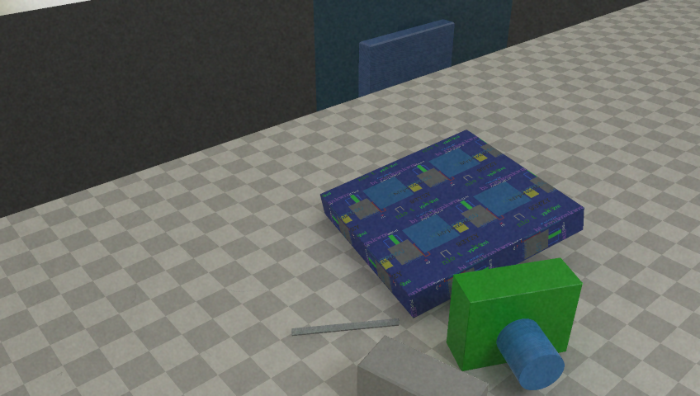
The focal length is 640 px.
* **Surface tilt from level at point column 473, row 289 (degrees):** 0
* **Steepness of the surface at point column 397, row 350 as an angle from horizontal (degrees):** 0
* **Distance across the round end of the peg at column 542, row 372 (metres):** 0.03
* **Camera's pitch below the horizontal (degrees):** 32
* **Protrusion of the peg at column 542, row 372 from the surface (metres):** 0.03
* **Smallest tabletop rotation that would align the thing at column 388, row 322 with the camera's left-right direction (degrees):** 8
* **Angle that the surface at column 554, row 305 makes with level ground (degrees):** 90
